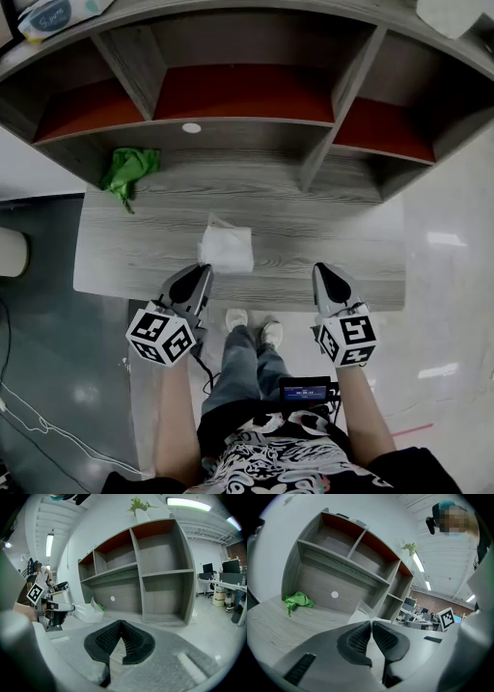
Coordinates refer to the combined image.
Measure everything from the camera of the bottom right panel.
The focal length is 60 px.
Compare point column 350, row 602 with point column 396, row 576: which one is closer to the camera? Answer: Point column 350, row 602
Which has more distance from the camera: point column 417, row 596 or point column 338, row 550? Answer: Point column 417, row 596
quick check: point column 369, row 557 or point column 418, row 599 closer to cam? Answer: Point column 369, row 557
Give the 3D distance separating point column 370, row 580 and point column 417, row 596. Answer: Roughly 571.7 cm
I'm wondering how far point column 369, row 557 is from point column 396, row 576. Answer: Roughly 32.8 cm
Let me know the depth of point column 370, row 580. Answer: Roughly 44.2 cm
